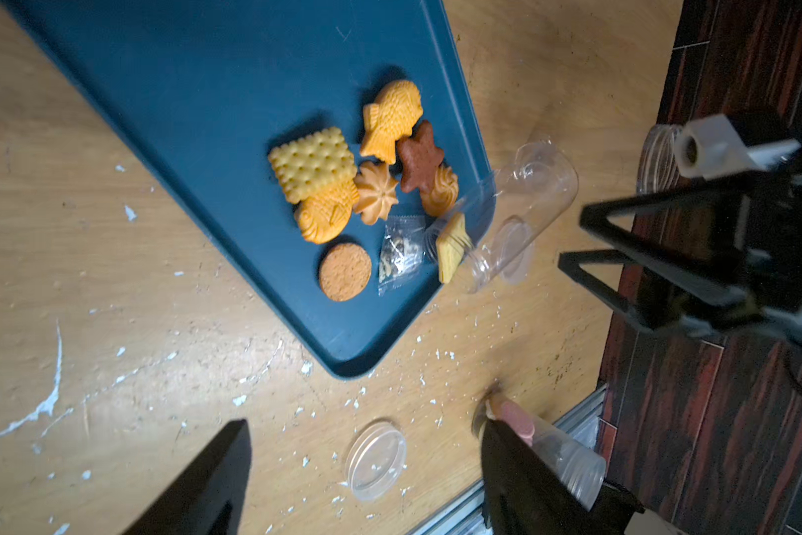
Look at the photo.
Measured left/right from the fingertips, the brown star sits 1.8 inches to the right.
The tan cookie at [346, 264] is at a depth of 9.7 inches.
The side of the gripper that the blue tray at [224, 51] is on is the left.
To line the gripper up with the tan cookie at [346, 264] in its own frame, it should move 0.4 inches to the left and 1.3 inches down.
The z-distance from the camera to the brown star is 9.9 inches.
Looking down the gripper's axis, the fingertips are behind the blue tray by 5.6 inches.
